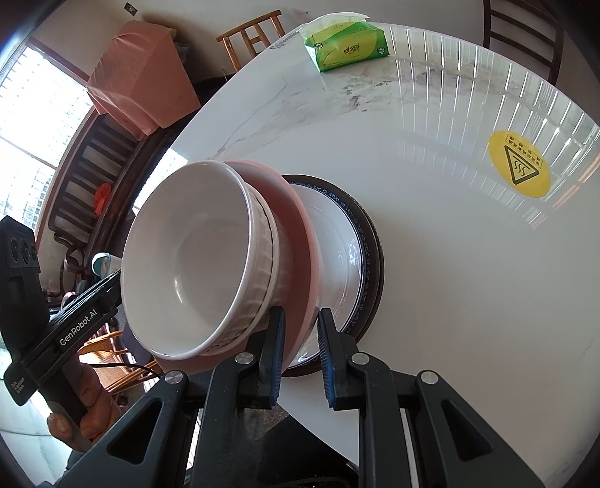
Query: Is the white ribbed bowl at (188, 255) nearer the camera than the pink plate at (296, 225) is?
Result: Nope
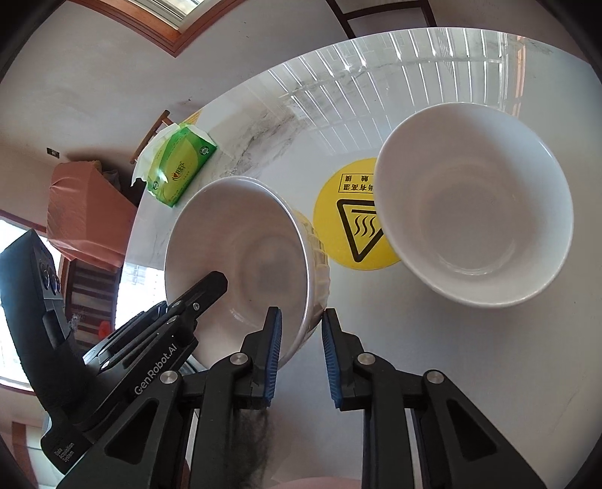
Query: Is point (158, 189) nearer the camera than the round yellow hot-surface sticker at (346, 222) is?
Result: Nope
